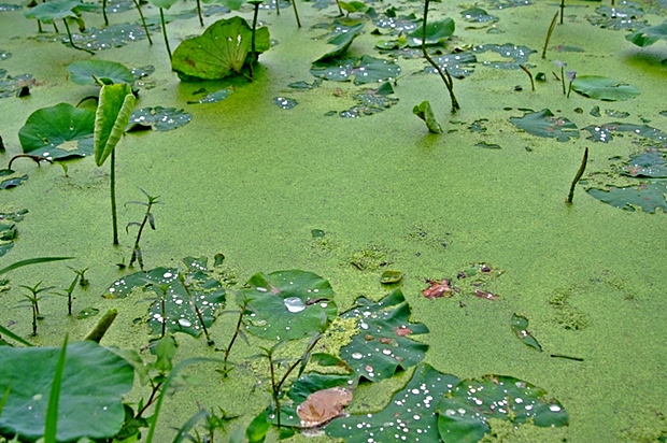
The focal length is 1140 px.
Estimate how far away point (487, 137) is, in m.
4.22
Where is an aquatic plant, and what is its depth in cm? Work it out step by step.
Location: (111, 134)
Endpoints: (113, 85), (113, 242)
Size in the image = 242 - 85 = 157 px
Actual size: about 46.4 cm
Depth = focal length * actual size / size in the image = 1140 * 46.4 / 157 = 336.9 cm
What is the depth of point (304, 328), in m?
3.13
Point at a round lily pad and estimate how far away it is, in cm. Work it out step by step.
Location: (58, 132)
Endpoints: (18, 137), (93, 128)
Size in the image = sqrt((93 - 18)^2 + (137 - 128)^2) = 76 px
Actual size: about 27.8 cm
Depth = focal length * actual size / size in the image = 1140 * 27.8 / 76 = 417.0 cm
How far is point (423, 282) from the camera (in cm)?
336.5
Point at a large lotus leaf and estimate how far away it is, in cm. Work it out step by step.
Location: (218, 49)
Endpoints: (172, 68), (268, 30)
Size in the image = sqrt((268 - 172)^2 + (68 - 30)^2) = 103 px
Actual size: about 43.5 cm
Depth = focal length * actual size / size in the image = 1140 * 43.5 / 103 = 481.5 cm
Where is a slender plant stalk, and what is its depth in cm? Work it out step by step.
Location: (114, 198)
Endpoints: (113, 149), (115, 245)
Size in the image = sqrt((115 - 113)^2 + (245 - 149)^2) = 96 px
Actual size: about 29.8 cm
Depth = focal length * actual size / size in the image = 1140 * 29.8 / 96 = 353.9 cm
